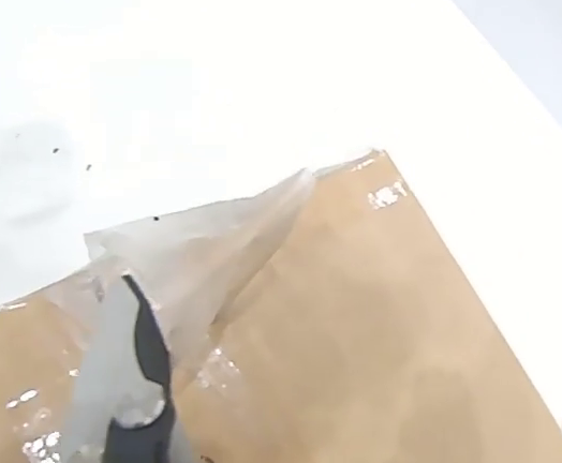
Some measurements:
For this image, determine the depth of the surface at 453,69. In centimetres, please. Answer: 43.6 centimetres
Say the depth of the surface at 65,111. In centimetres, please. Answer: 37.5 centimetres
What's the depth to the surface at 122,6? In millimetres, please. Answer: 407 millimetres
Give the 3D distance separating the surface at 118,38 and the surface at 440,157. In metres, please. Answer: 0.251 metres
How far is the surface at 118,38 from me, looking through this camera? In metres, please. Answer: 0.398 metres
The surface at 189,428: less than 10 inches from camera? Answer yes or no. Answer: yes
